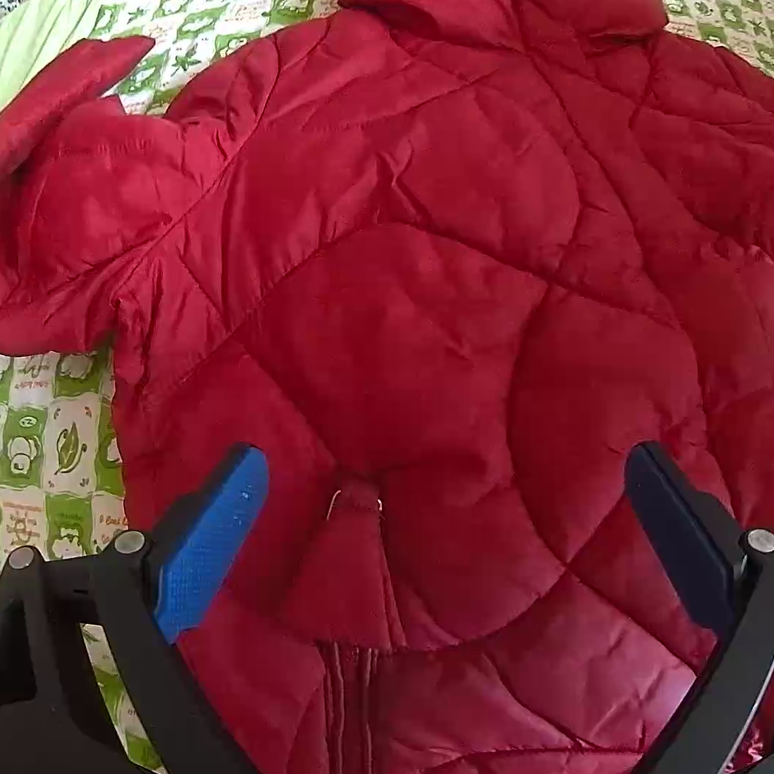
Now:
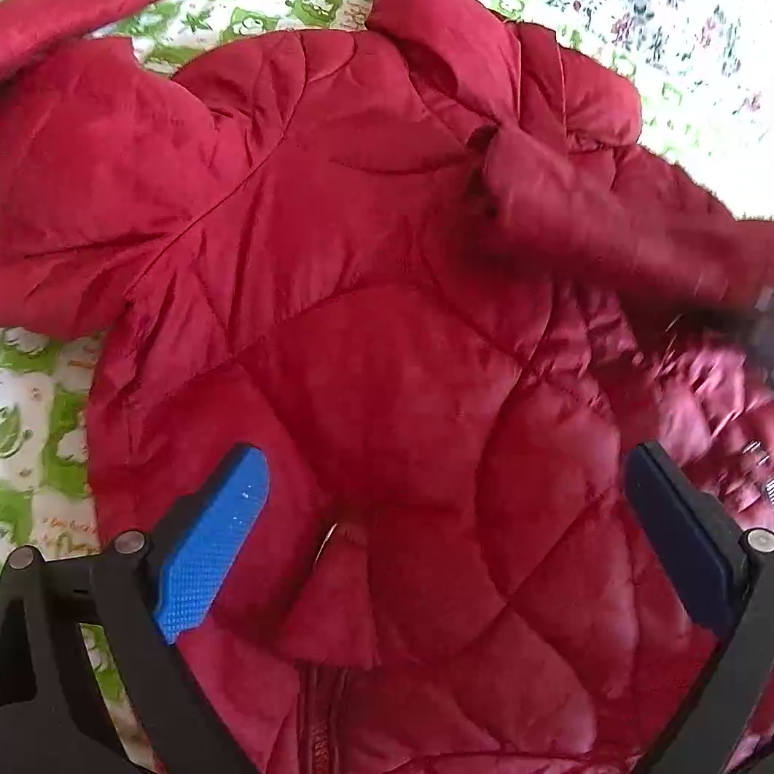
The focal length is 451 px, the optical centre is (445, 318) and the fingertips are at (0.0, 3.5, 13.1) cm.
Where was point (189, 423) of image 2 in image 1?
[198, 406]
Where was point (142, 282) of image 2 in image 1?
[129, 283]
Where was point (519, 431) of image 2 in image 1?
[549, 356]
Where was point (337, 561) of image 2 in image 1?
[345, 530]
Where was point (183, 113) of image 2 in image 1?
[149, 136]
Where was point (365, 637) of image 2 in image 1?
[385, 616]
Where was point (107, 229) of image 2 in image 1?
[99, 251]
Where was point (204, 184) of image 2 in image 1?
[180, 188]
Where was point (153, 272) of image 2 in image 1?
[139, 273]
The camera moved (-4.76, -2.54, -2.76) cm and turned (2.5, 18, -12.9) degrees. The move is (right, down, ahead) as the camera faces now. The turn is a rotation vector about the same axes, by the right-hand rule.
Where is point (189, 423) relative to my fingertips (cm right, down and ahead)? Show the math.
In image 1: (198, 406)
Lens distortion: significant, but it mostly cancels in the depth
Without the rotation = (198, 406) rotated by (-2.5, -18, 12.9) degrees = (-59, 361)
Shift in x = -59 - 189 = -248 px
Pixels from centre = -59 - 445 = -504 px
Depth = (focal length * move right - pixels from centre * move ahead) / shift = (451 * (-4.76) - (-504) * (-2.76)) / (-248) = (-2146.76 - 1391.04) / (-248) = -3537.8 / (-248) = 14.3 cm
Right of the camera: about -9.4 cm
Down from the camera: about 3.8 cm
Offset = (right, down, depth) - fingertips = (-9.4, 3.8, 14.3) - (0.0, 3.5, 13.1) = (-9.4, 0.3, 1.2) cm
Is that point where the fingertips would close? no
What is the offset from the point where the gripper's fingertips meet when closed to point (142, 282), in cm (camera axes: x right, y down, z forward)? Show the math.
In image 1: (129, 283)
Lens distortion: too large to triangulate
Estimated depth: about 12.7 cm
Right of the camera: about -10.3 cm
Down from the camera: about -1.2 cm
Offset = (right, down, depth) - fingertips = (-10.3, -1.2, 12.7) - (0.0, 3.5, 13.1) = (-10.3, -4.7, -0.4) cm
Is that point where the fingertips would close? no
